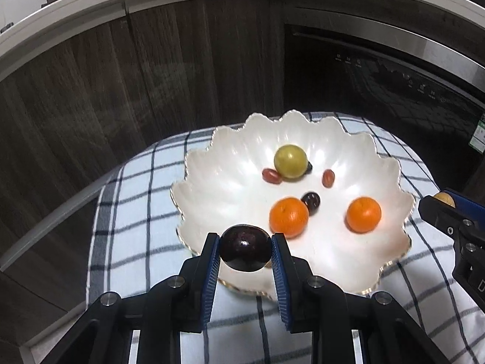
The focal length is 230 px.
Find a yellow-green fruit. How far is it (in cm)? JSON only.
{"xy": [291, 161], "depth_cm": 30.2}
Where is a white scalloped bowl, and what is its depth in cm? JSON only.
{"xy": [224, 191], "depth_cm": 30.9}
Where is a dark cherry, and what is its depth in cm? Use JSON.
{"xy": [244, 246], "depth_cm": 10.9}
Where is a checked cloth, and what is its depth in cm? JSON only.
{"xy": [246, 363], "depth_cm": 17.1}
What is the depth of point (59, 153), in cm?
34.0
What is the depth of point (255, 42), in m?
0.54
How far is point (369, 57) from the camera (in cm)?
39.9
